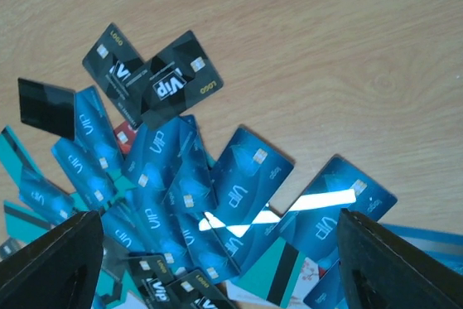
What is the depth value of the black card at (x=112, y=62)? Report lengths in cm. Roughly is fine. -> 30 centimeters.
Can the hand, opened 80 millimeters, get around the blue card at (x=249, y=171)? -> Yes.
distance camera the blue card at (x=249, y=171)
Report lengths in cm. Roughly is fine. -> 27 centimeters.
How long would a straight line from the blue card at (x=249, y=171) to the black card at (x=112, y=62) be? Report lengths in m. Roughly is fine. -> 0.16 meters.
